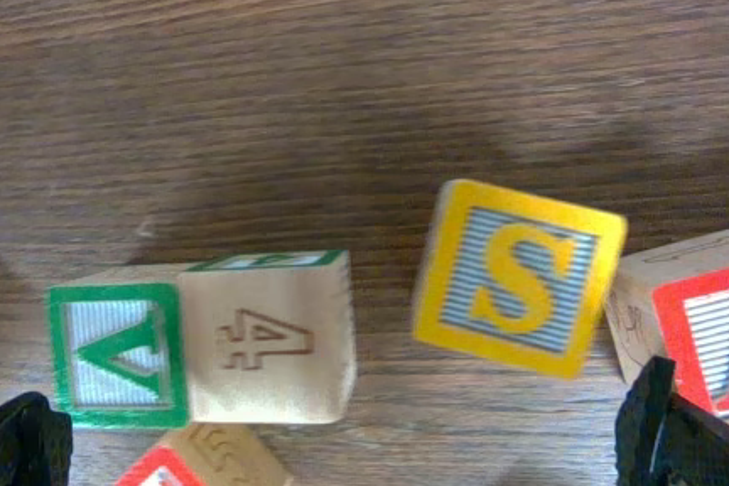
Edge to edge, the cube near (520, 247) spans 31 mm.
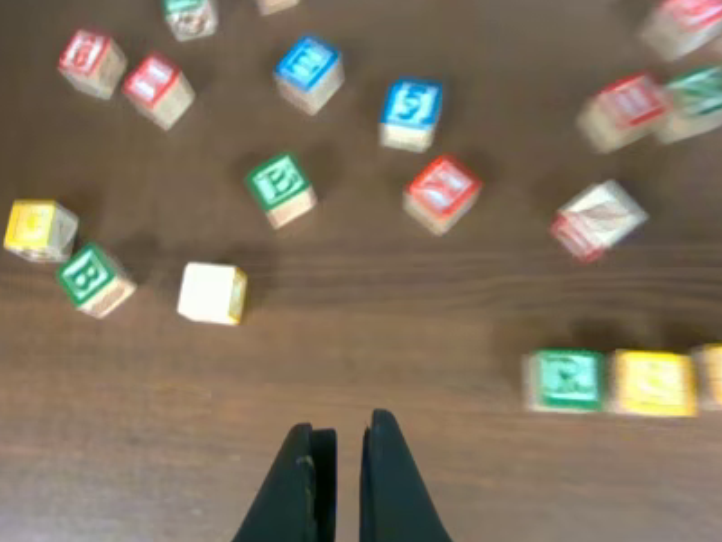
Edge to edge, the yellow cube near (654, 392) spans 37 mm.
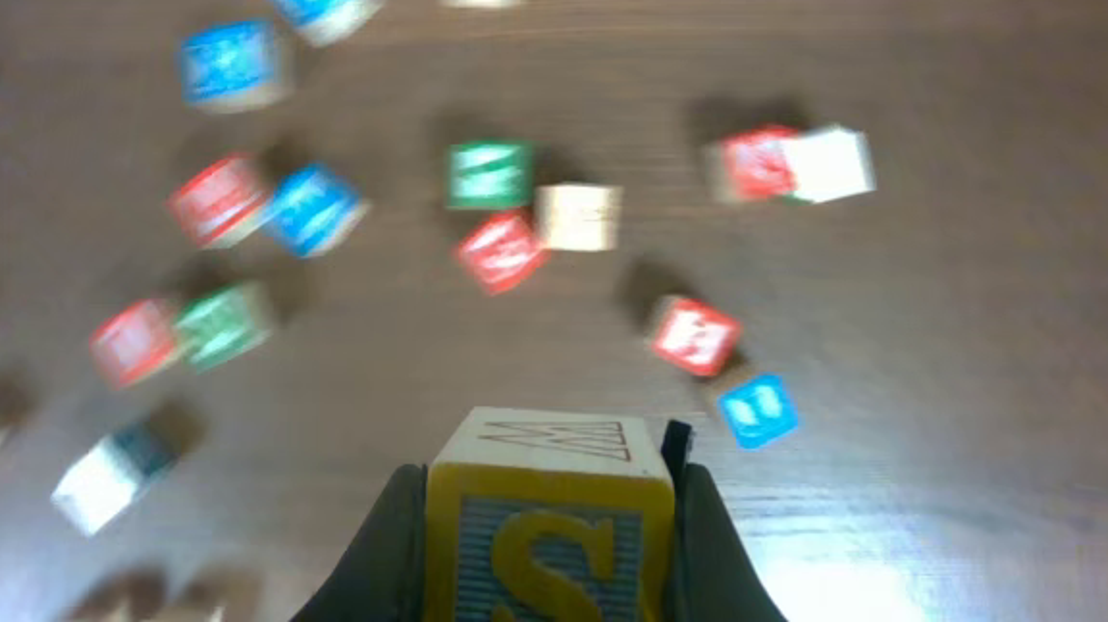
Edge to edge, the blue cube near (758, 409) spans 32 mm.
